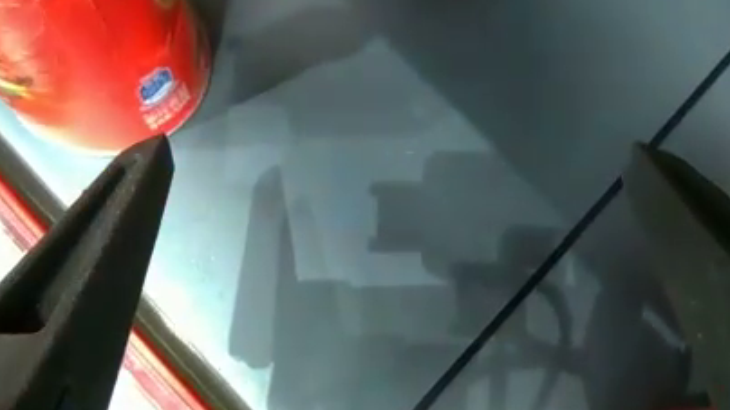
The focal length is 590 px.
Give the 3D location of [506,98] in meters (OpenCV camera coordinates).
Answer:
(0.055, -0.042, 0.230)

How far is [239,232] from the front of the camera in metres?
0.205

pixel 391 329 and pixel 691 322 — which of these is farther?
pixel 391 329

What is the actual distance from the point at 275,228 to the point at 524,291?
0.303 feet

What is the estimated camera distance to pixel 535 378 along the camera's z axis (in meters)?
0.210

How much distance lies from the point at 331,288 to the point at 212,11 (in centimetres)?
11.3

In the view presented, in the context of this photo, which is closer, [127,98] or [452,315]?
[127,98]

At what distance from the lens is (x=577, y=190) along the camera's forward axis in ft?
0.742

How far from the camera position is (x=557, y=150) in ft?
0.749

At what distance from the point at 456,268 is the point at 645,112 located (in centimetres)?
10.3

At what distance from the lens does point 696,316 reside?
0.321 feet

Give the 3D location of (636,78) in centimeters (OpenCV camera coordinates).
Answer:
(11.1, -5.2, 24.0)

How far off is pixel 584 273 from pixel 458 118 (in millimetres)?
74

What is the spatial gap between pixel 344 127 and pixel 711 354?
148 mm

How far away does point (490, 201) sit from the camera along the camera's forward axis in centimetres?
22.0

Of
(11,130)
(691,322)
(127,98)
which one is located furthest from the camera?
(11,130)

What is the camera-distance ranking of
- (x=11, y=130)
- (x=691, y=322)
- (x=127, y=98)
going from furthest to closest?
(x=11, y=130)
(x=127, y=98)
(x=691, y=322)

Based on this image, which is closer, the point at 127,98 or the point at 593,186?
the point at 127,98

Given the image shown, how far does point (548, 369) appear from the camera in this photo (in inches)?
8.33

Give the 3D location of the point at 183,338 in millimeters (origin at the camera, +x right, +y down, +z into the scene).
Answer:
(-61, 44, 199)

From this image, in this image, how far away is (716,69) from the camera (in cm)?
24.3

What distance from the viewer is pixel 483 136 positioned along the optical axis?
8.86 inches

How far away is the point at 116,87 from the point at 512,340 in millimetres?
153
